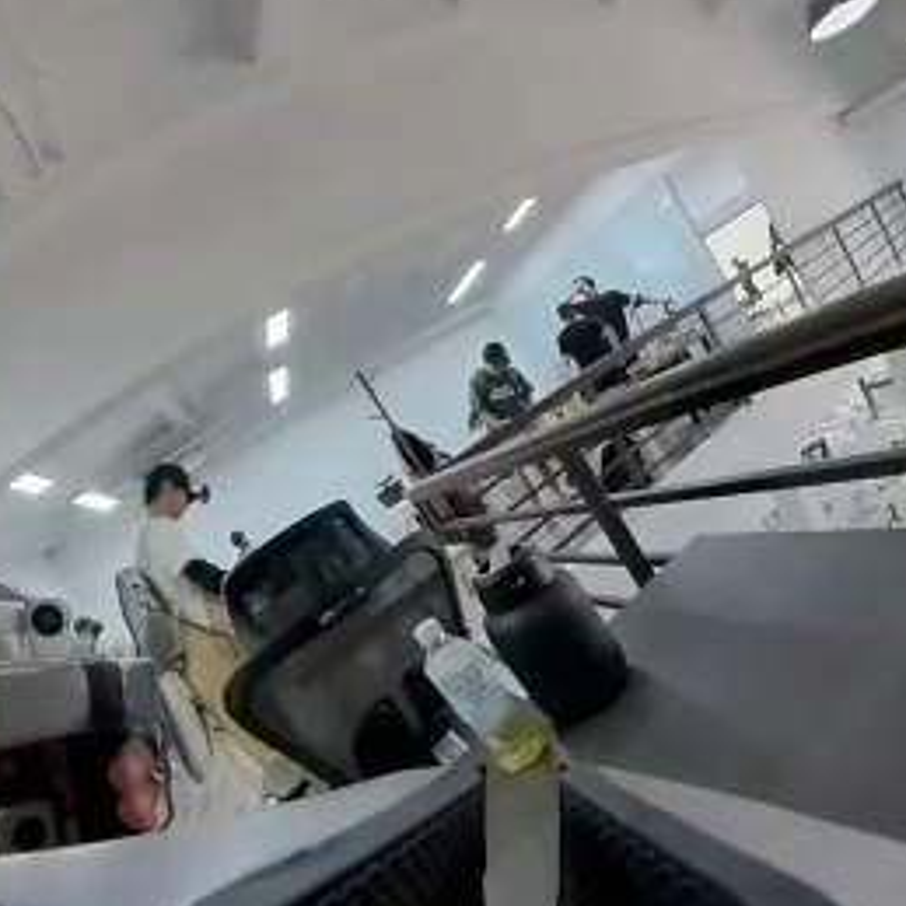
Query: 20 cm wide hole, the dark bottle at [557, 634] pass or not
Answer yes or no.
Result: Yes.
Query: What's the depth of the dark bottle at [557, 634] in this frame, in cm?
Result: 57.1 cm.
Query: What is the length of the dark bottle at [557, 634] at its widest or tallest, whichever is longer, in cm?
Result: 21.3 cm.
